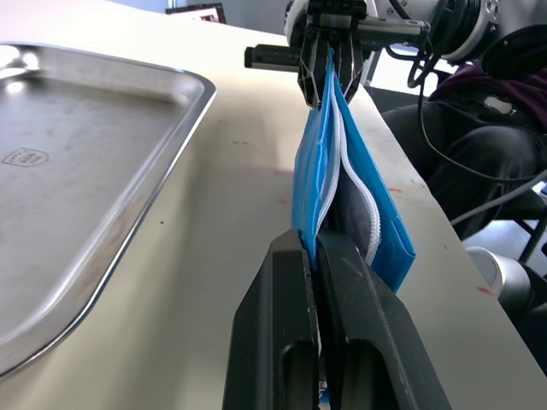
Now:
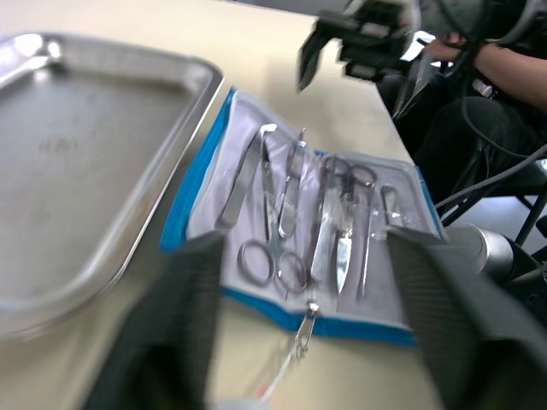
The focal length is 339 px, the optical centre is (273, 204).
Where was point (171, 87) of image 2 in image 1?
[159, 100]
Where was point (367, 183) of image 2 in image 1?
hidden
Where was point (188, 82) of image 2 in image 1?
[178, 95]
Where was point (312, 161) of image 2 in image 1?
moved
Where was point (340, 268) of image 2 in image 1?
hidden
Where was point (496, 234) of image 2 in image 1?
[510, 260]
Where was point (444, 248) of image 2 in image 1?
on the gripper
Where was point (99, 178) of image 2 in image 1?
[71, 195]
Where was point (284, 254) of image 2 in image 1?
hidden
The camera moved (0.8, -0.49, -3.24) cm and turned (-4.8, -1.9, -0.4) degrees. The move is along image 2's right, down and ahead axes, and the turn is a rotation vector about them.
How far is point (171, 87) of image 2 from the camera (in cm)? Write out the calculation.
Match in image 1: (159, 100)
Lens distortion: small
Corrected for the turn = (159, 100) rotated by (4.8, 1.9, 0.4) degrees = (169, 69)
Shift in y = 69 - 87 = -18 px
Pixels from centre = 69 - 204 = -135 px
Depth = (focal length × move down - pixels from centre × move ahead) / shift = (339 × (-0.49) - (-135) × (-3.24)) / (-18) = (-166.11 - 437.4) / (-18) = -603.51 / (-18) = 33.5 cm
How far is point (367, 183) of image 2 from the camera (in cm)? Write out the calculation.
Match in image 1: hidden, so can't triangulate
Depth by eye ≈ 26.5 cm
